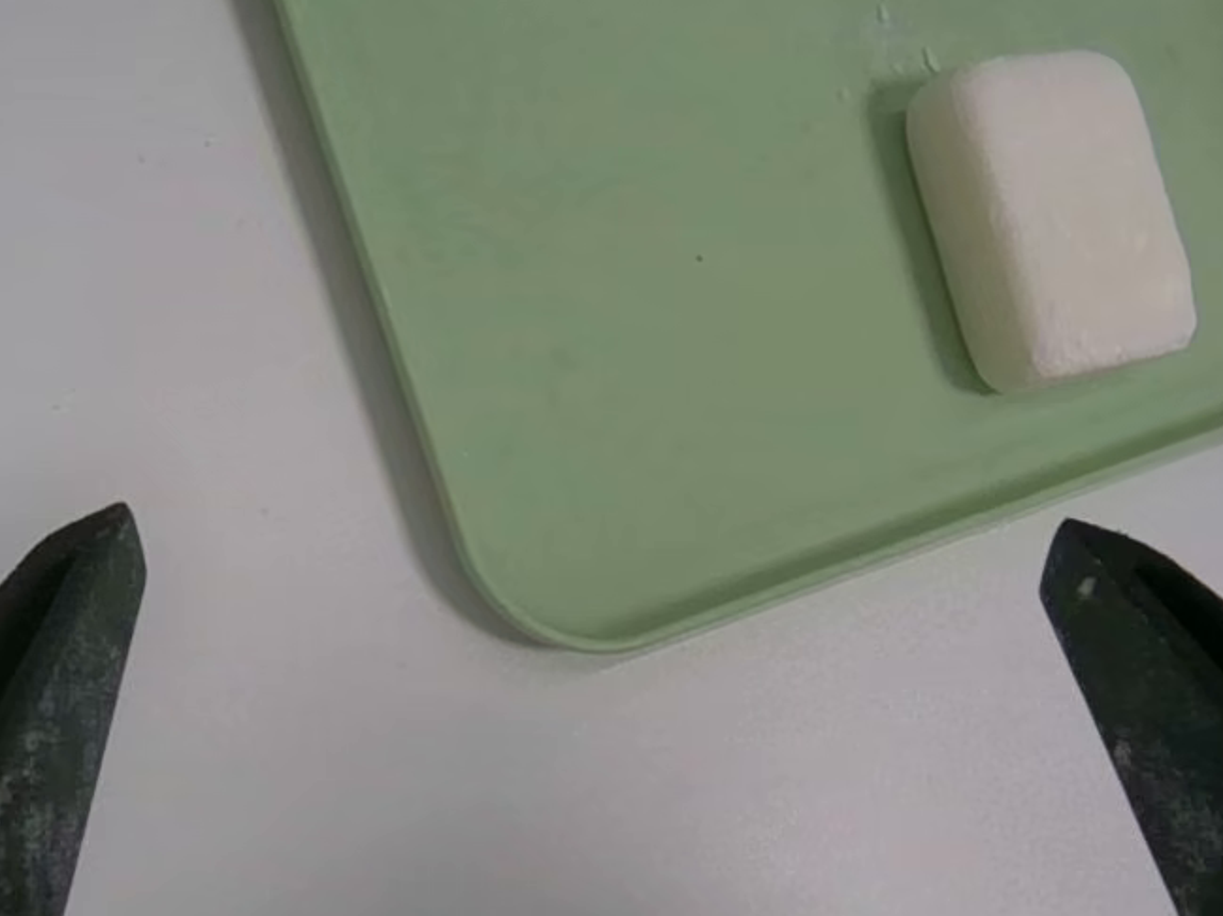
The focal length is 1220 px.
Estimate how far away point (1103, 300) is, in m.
0.308
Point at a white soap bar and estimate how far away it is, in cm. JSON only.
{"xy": [1029, 134], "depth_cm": 30.8}
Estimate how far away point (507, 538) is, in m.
0.279
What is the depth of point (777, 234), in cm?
31.2
